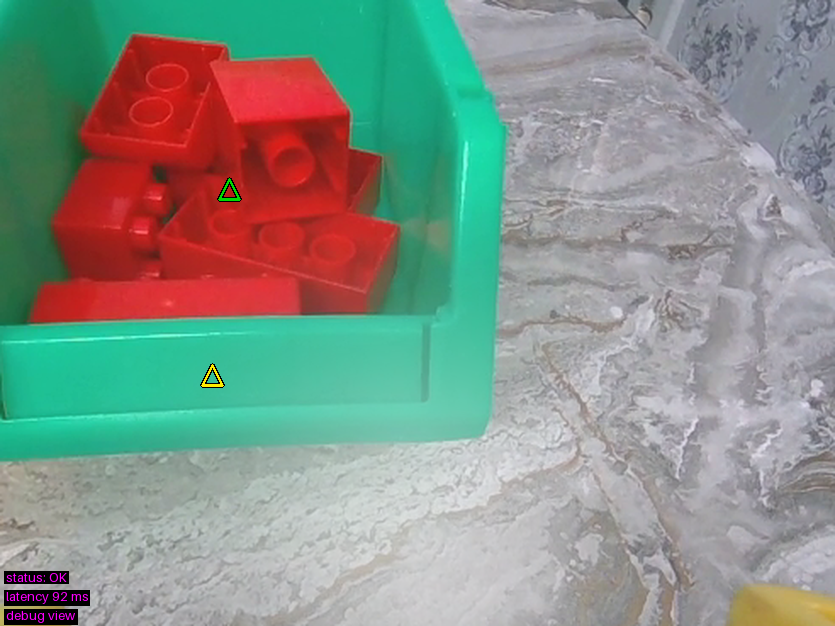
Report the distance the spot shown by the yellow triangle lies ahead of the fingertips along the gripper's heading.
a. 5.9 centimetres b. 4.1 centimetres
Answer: a. 5.9 centimetres
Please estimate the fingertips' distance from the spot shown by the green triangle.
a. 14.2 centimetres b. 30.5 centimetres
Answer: a. 14.2 centimetres
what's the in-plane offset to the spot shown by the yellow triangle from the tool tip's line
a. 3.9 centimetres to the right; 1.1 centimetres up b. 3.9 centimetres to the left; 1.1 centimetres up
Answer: b. 3.9 centimetres to the left; 1.1 centimetres up
